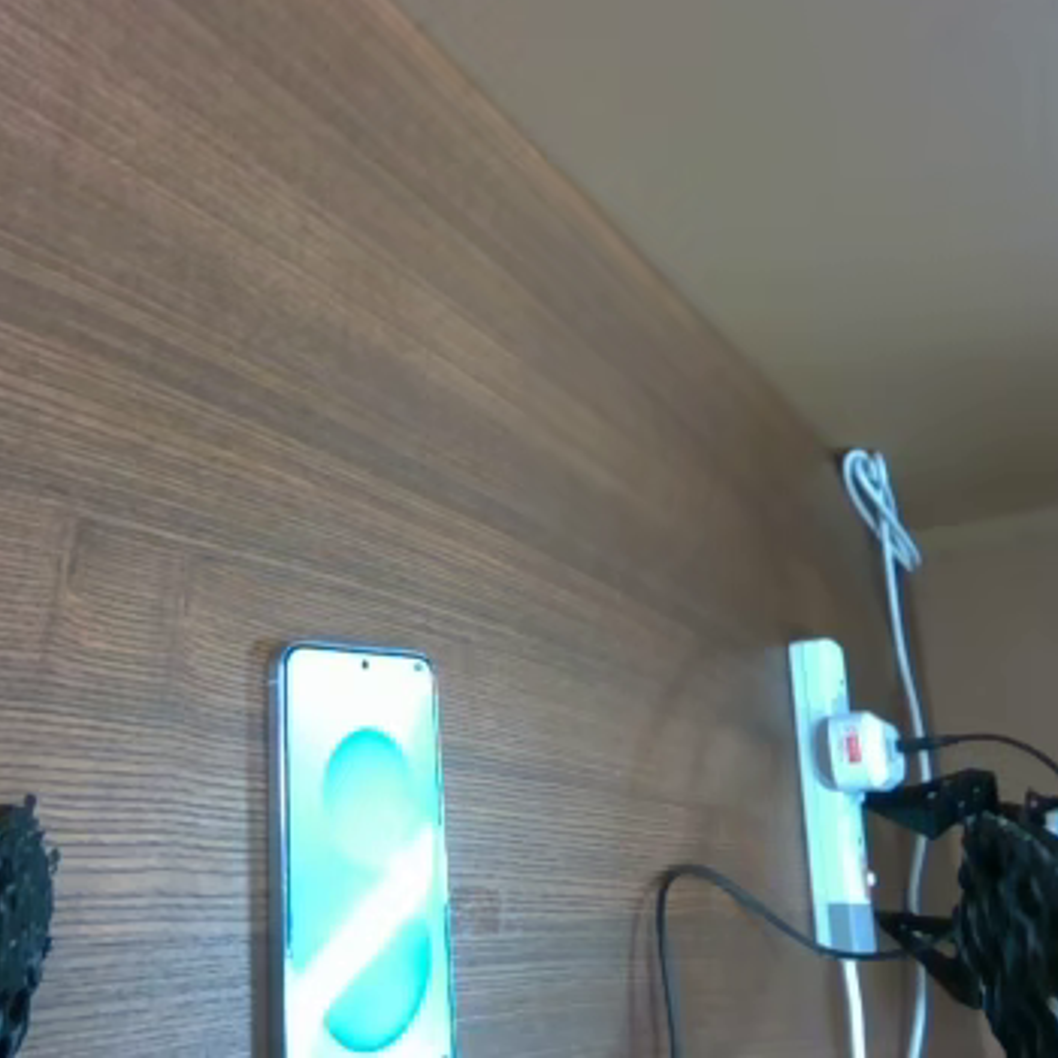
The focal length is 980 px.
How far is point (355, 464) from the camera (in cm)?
35.1
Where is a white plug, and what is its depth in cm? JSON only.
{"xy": [863, 739], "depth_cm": 63.0}
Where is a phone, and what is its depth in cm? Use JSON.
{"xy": [364, 980], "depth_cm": 28.9}
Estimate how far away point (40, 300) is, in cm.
26.0
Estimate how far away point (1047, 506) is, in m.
1.001
